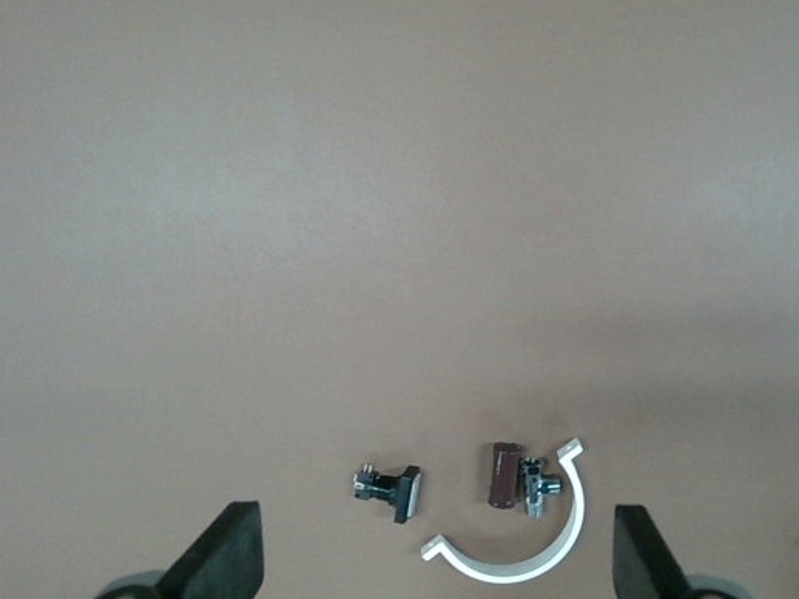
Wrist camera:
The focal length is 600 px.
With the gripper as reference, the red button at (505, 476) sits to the right.
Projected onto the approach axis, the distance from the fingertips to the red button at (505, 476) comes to 42 centimeters.
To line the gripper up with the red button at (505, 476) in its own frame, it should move 4 centimeters right and 14 centimeters down.
